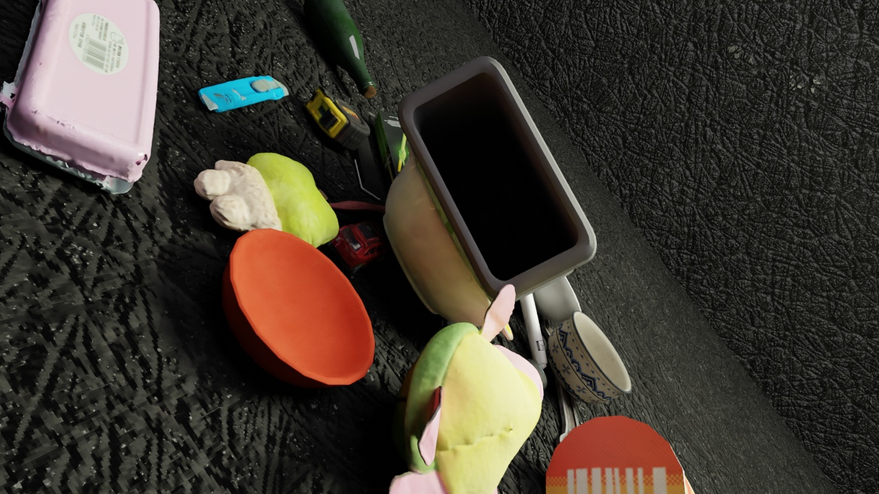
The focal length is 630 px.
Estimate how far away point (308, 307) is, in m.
0.405
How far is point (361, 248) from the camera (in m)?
0.553
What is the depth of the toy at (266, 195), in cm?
47.9
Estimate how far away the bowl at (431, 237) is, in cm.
61.5
